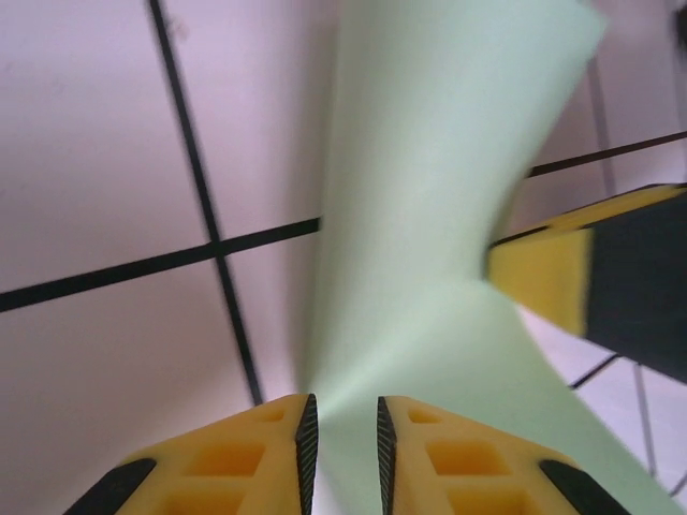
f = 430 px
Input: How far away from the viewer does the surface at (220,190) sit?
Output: The camera is 11.0 centimetres from the surface at (220,190).
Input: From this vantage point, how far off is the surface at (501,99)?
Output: Roughly 16.9 centimetres from the viewpoint.
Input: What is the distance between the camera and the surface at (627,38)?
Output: 22.4 centimetres, roughly.
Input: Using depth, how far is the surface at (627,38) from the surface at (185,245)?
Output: Somewhere around 25.2 centimetres.
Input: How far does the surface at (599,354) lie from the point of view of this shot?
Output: Its depth is about 20.5 centimetres.
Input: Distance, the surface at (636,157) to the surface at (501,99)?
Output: Roughly 11.2 centimetres.
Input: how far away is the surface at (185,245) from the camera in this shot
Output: 10.6 centimetres.
